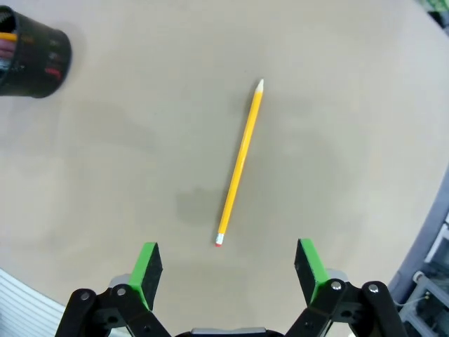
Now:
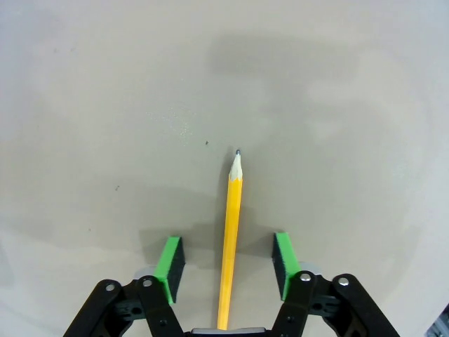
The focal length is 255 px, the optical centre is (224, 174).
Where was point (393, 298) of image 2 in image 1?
[352, 223]
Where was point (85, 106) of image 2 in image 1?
[181, 37]
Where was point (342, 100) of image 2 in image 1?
[318, 67]
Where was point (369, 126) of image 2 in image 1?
[333, 84]
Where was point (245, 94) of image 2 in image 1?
[270, 52]
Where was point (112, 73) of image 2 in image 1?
[203, 25]
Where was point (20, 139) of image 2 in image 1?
[124, 46]
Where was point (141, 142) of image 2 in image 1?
[210, 63]
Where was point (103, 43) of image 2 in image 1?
[201, 9]
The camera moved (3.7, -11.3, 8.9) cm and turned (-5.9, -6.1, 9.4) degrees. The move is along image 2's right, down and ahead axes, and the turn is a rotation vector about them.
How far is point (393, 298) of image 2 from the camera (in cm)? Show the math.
Match in image 1: (352, 223)
Lens distortion: too large to triangulate
Depth ≈ 18.2 cm
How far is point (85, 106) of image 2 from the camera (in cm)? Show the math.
Match in image 1: (181, 37)
Lens distortion: too large to triangulate
Depth ≈ 12.7 cm
